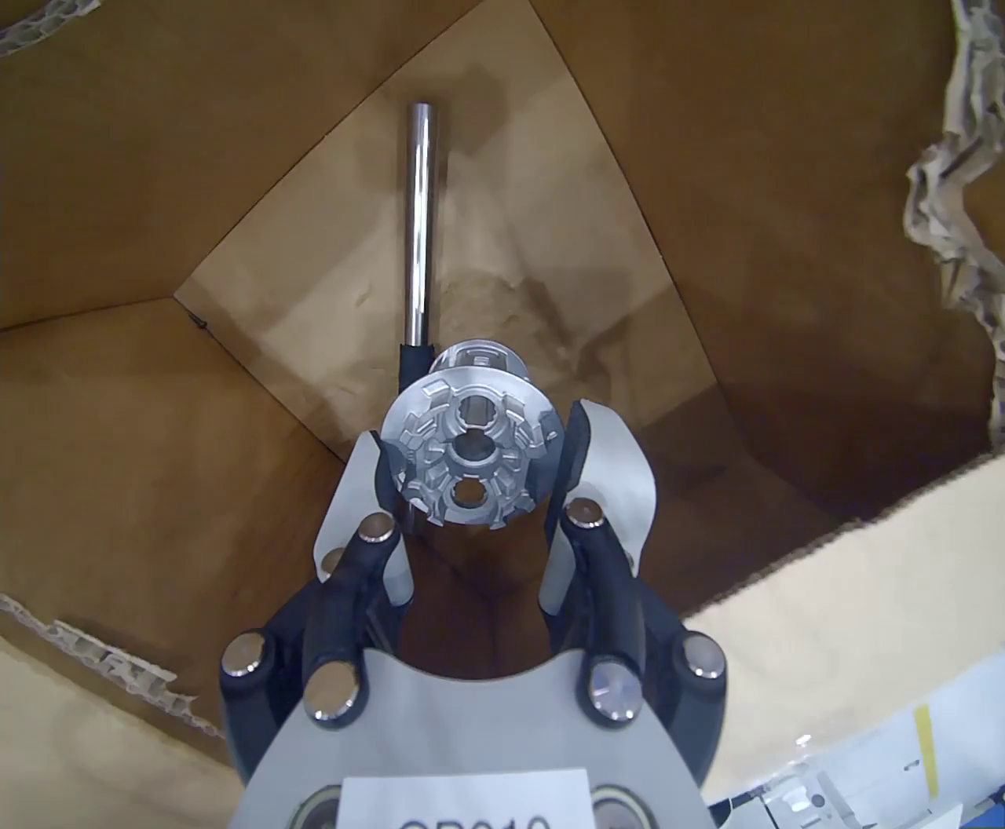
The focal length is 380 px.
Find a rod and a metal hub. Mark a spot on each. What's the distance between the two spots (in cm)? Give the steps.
Rod: at (420, 208), depth ≈ 16.2 cm
Metal hub: at (473, 439), depth ≈ 11.9 cm
Difference across the image ≈ 10.1 cm
Depth difference = 16.2 - 11.9 = 4.3 cm
Straight-line distance = sqrt(difference across the image^2 + depth difference^2) = sqrt(10.1^2 + 4.3^2) = 11.0 cm
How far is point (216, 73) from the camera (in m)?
0.09
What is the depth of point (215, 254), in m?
0.17
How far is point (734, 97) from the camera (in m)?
0.09
